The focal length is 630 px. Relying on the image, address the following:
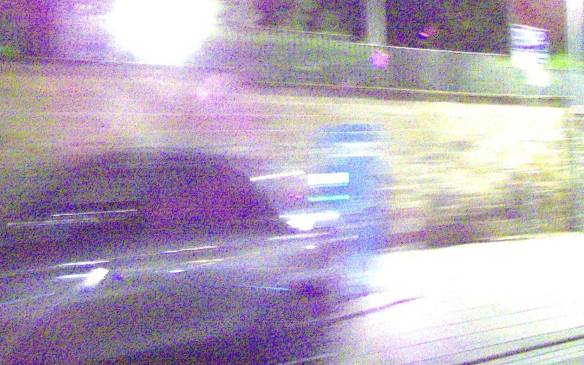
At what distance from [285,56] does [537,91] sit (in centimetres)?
544

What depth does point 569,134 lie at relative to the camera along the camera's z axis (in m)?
12.8

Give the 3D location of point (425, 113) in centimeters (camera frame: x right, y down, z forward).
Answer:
(226, -115, 1076)

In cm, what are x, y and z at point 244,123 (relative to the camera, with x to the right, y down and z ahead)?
(-66, -79, 856)

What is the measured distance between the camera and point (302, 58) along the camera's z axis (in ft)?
33.8

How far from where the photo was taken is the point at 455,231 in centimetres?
1105

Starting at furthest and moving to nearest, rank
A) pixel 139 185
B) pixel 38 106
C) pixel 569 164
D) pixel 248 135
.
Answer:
pixel 569 164 > pixel 248 135 > pixel 38 106 > pixel 139 185

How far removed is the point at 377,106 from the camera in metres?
10.1

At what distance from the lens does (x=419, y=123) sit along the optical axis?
1069 centimetres

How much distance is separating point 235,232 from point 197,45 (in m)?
6.03

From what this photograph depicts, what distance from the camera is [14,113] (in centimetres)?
686

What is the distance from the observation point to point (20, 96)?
22.6 ft

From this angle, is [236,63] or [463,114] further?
[463,114]

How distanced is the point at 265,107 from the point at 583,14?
2214 centimetres

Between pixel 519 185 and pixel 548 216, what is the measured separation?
0.99 m

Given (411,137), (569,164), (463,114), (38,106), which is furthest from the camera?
(569,164)

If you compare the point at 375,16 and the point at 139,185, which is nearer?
the point at 139,185

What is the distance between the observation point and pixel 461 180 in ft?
36.7

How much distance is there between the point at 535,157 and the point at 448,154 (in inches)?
94.0

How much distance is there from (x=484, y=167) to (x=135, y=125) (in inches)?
265

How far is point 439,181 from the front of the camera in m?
10.9

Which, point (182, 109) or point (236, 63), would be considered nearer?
point (182, 109)

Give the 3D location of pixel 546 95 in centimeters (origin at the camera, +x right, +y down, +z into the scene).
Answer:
(508, -167, 1271)
